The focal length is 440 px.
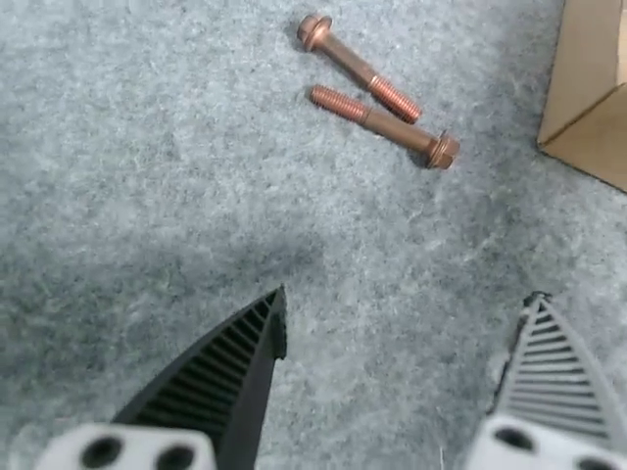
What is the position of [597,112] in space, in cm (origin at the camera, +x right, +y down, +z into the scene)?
(12.8, -5.5, 19.9)

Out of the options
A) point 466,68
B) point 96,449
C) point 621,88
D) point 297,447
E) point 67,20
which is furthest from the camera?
point 466,68

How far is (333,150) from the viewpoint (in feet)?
0.691

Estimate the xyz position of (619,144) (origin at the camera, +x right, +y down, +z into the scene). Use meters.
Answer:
(0.145, -0.042, 0.210)

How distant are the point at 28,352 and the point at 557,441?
161mm

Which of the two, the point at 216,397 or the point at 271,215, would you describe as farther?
the point at 271,215

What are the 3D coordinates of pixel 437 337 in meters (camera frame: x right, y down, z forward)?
(0.052, 0.043, 0.185)

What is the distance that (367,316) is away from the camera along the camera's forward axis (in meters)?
0.183

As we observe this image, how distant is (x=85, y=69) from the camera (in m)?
0.200

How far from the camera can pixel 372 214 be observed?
0.661 ft

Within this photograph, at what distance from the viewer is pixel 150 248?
0.176 meters

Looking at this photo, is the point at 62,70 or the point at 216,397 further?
the point at 62,70

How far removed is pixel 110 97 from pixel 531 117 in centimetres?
21.5

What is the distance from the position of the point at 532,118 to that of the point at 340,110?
111mm

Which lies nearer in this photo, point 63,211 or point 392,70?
point 63,211

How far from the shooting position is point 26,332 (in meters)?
0.156

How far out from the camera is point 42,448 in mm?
144

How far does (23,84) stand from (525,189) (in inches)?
9.40

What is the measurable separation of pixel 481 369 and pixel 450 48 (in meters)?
0.176

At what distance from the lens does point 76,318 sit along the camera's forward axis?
16.1 cm

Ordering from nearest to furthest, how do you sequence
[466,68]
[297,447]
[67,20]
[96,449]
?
[96,449], [297,447], [67,20], [466,68]

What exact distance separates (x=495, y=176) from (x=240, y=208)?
12.9cm

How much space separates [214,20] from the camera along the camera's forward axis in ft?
0.740
